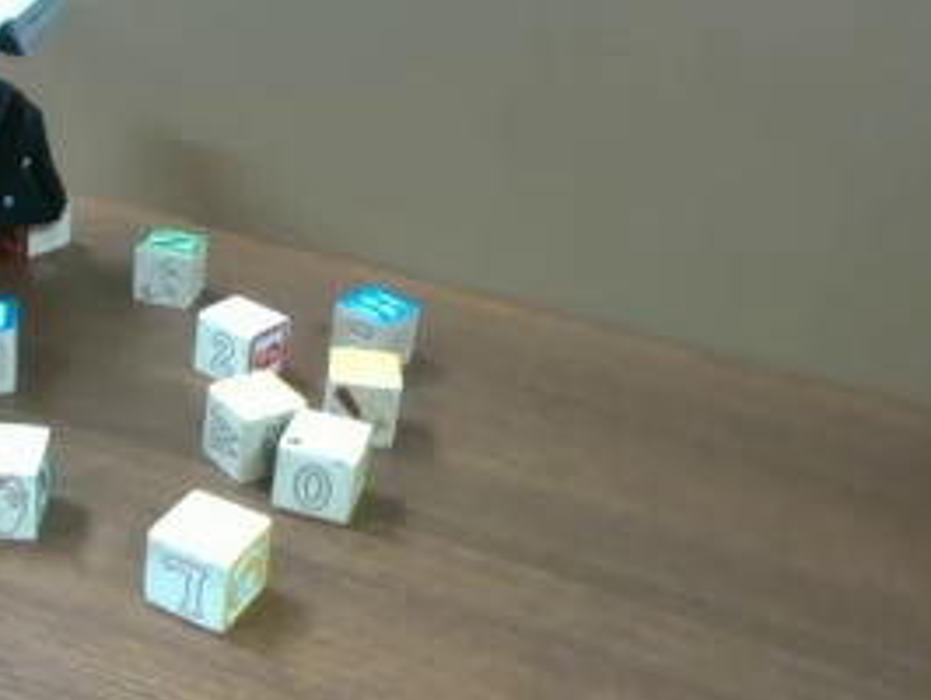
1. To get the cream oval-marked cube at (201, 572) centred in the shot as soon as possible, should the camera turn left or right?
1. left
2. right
1
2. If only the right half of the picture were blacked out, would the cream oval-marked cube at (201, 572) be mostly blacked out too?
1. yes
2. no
2
